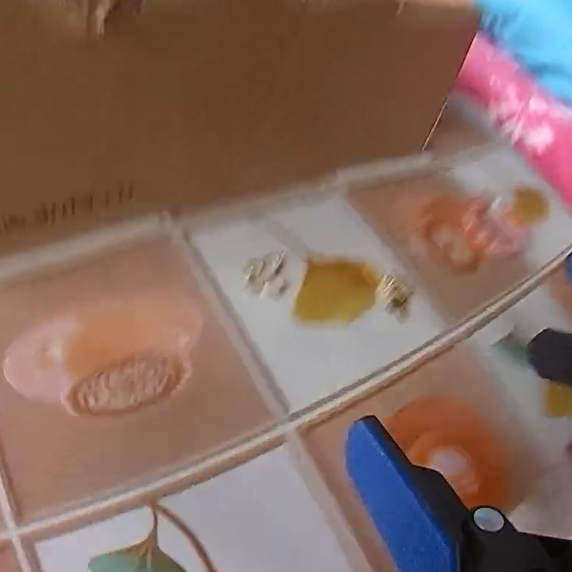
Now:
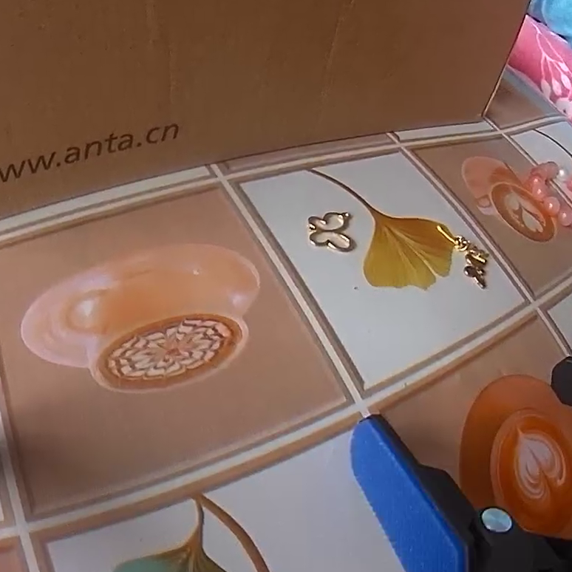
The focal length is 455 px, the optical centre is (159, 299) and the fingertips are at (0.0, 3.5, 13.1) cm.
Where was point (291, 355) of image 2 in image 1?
[228, 386]
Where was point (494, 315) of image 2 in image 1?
[415, 344]
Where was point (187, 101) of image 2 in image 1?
[141, 166]
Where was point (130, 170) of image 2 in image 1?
[91, 225]
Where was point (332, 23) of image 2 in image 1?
[272, 89]
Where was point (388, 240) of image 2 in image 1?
[318, 280]
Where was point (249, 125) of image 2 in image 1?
[196, 181]
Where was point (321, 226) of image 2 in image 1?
[258, 269]
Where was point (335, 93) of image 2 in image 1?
[275, 146]
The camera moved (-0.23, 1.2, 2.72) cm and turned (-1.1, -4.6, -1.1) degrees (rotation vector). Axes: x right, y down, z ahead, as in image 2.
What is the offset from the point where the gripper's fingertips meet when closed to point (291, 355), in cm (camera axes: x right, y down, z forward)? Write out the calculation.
In image 1: (228, 386)
Lens distortion: too large to triangulate
Depth by eye ≈ 12.6 cm
Right of the camera ≈ 3.8 cm
Down from the camera ≈ 1.6 cm
From the fingertips = (right, down, depth) − fingertips = (3.8, 1.6, 12.6) − (0.0, 3.5, 13.1) = (3.8, -1.9, -0.5) cm
Between the fingers? no
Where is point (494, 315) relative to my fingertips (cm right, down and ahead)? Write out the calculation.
In image 1: (415, 344)
Lens distortion: too large to triangulate
Depth by eye ≈ 13.2 cm
Right of the camera ≈ 12.1 cm
Down from the camera ≈ 0.6 cm
From the fingertips = (right, down, depth) − fingertips = (12.1, 0.6, 13.2) − (0.0, 3.5, 13.1) = (12.1, -2.9, 0.1) cm
Between the fingers? no
